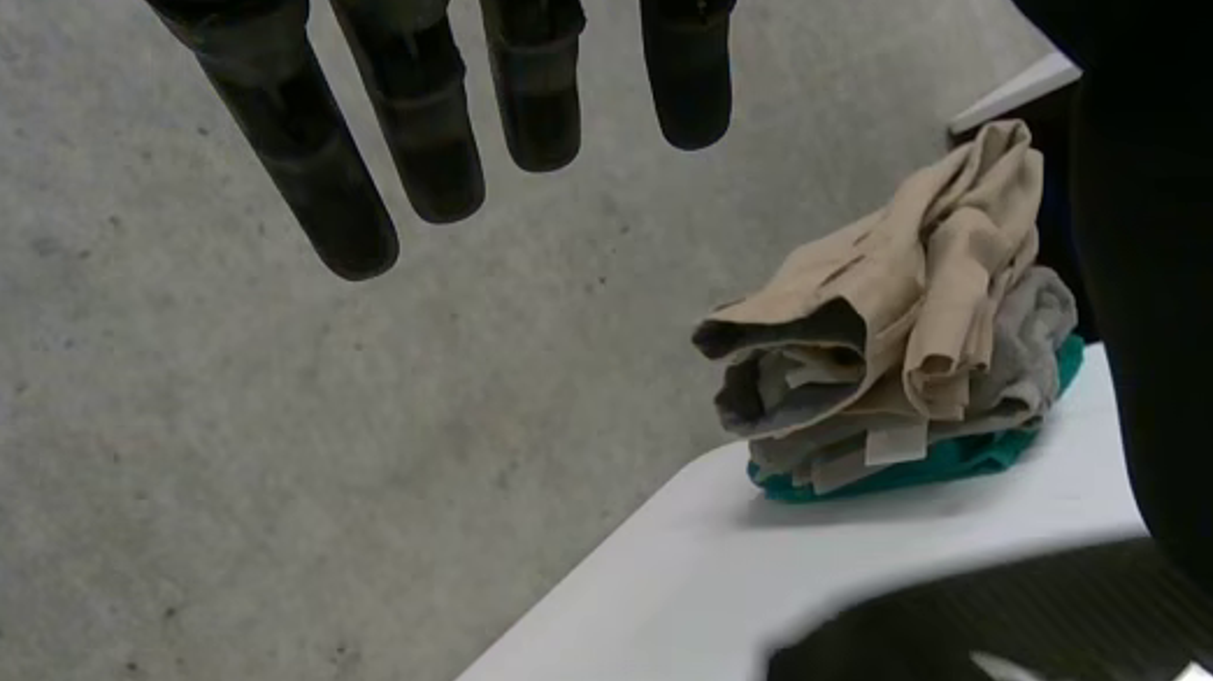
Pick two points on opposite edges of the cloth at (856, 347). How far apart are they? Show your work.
True size ≈ 23.9 cm
Edge pixels: (730, 430), (1035, 231)
Size in pixels = √((1035 − 730)² + (430 − 231)²) = 364 px
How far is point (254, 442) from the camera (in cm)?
64.5
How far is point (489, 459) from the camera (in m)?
0.79
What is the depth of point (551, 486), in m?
0.84
